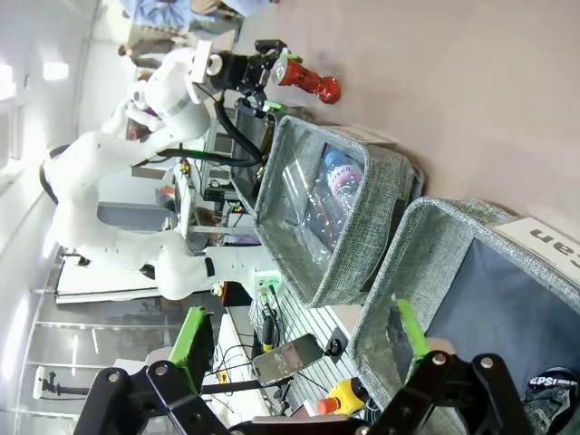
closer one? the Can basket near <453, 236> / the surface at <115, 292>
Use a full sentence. The Can basket near <453, 236> and the surface at <115, 292> differ in depth, and the closer of them is the Can basket near <453, 236>.
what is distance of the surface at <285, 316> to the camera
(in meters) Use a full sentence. The distance between the lens and the surface at <285, 316> is 1.019 meters.
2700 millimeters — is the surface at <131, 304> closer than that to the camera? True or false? false
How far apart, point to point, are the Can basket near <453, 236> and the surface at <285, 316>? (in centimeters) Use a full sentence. The segment joining the Can basket near <453, 236> and the surface at <285, 316> has a length of 77.1 centimeters.
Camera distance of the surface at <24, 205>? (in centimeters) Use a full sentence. In camera coordinates, the surface at <24, 205> has a depth of 281.3 centimeters.
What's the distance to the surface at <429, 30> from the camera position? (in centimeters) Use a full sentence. The surface at <429, 30> has a depth from the camera of 37.2 centimeters.
